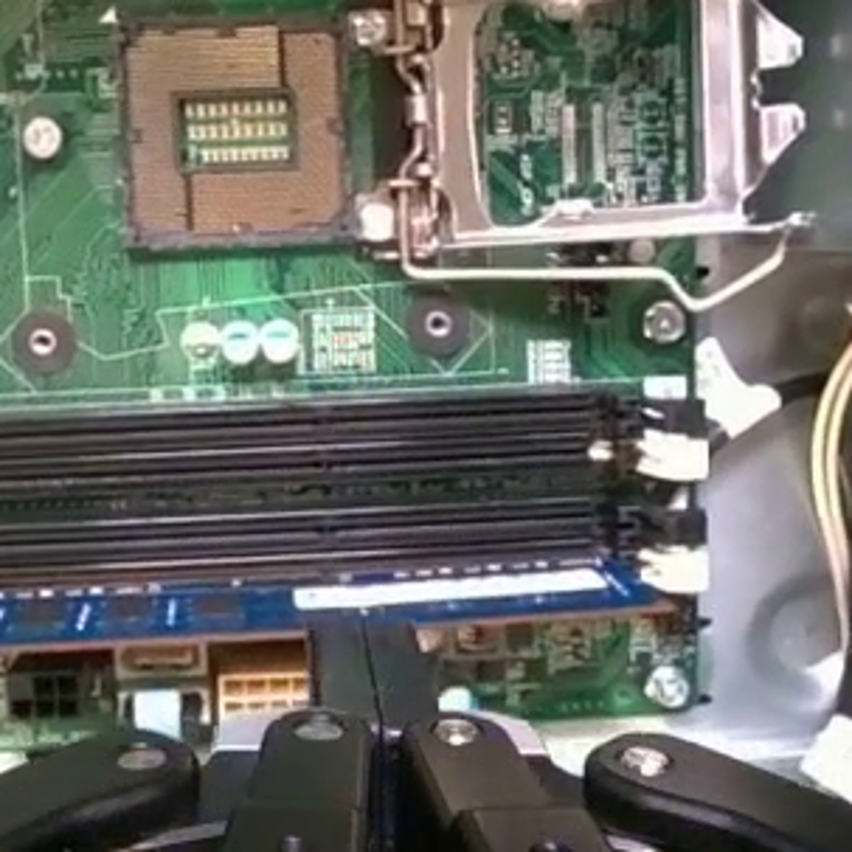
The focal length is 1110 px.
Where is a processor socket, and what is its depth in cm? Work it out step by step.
Position in the image: (226, 125)
Endpoints: (231, 27), (237, 246)
Apparent size = sqrt((237 - 231)**2 + (246 - 27)**2) = 219 px
Physical size ~ 4.0 cm
Distance = focal length * physical size / apparent size = 1110 * 4.0 / 219 = 20.3 cm
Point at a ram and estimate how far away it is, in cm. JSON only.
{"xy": [82, 620], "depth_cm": 19.4}
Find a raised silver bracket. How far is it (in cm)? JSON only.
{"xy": [580, 102], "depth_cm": 20.9}
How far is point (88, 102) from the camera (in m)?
0.207
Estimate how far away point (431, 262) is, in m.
0.210
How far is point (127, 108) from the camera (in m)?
0.206
